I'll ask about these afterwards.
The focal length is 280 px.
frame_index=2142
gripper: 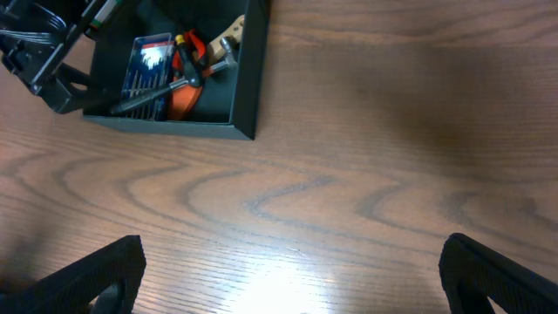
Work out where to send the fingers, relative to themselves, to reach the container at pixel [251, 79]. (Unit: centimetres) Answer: left by 3.3, then up by 1.3, then forward by 28.4
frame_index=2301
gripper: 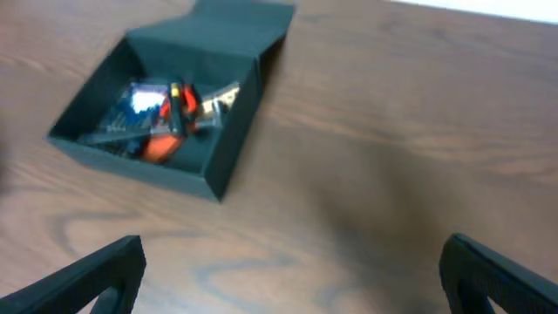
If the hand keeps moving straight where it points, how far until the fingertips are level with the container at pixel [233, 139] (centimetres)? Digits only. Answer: 25.4
